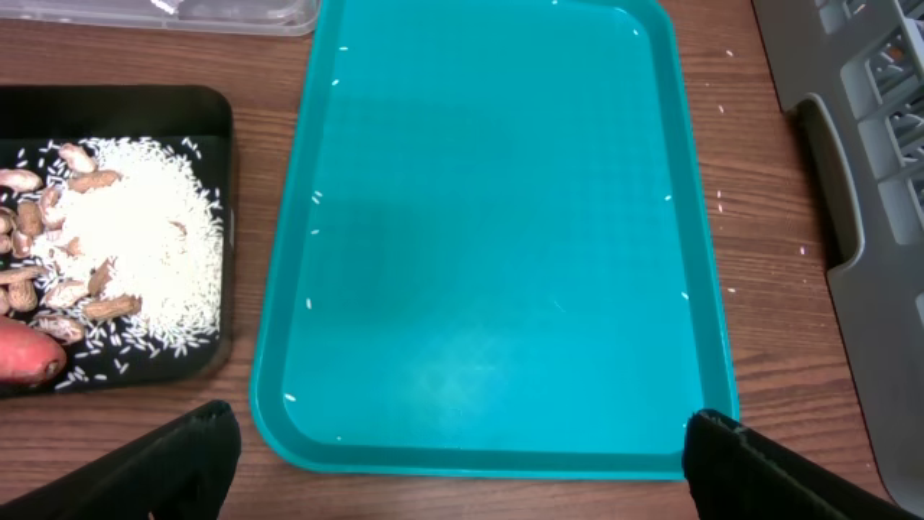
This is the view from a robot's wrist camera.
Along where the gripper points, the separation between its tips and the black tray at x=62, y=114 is 238 mm.
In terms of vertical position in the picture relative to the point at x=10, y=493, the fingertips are further up.
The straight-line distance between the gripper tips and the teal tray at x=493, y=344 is 213 mm.
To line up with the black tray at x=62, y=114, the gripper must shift left.
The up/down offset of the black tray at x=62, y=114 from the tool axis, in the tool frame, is 25 mm up.
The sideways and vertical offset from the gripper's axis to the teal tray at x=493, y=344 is 20 mm right and 111 mm down.
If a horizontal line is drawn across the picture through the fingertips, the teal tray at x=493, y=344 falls above it.
